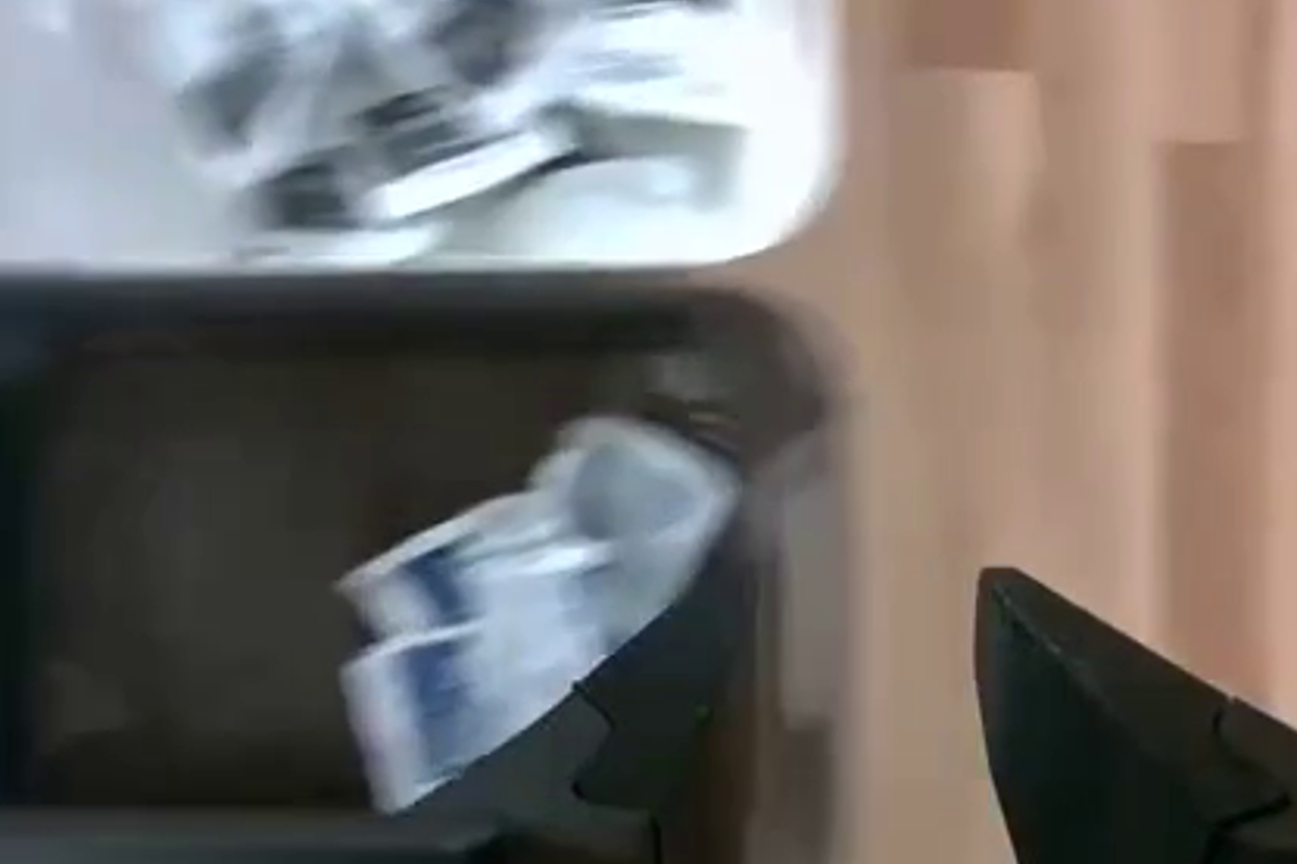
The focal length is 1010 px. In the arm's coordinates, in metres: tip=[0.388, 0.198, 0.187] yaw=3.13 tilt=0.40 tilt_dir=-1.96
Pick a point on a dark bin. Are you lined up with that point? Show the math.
Dark bin: pixel (135, 447)
Going straight down, the gripper lands at: (738, 534)
Error right in the picture ~ -0.150 m
Error up in the picture ~ 0.024 m
Picture right, in the arm's axes = (cos(yaw), sin(yaw)) = (cos(3.13), sin(3.13)) = (-1.000, 0.012)
Picture up, in the arm's axes = (-sin(yaw), cos(yaw)) = (-0.012, -1.000)
Move = error right * picture right + error up * picture up = -0.150 * (-1.000, 0.012) + 0.024 * (-0.012, -1.000) = (0.150, -0.026) m
Target = tip + move = (0.388, 0.198) + (0.150, -0.026) = (0.538, 0.172) m
Length of the move = sqrt(0.150**2 + (-0.026)**2) = 0.152 m
Lined up (within 0.02 m)? 0.152 >= 0.02, so no
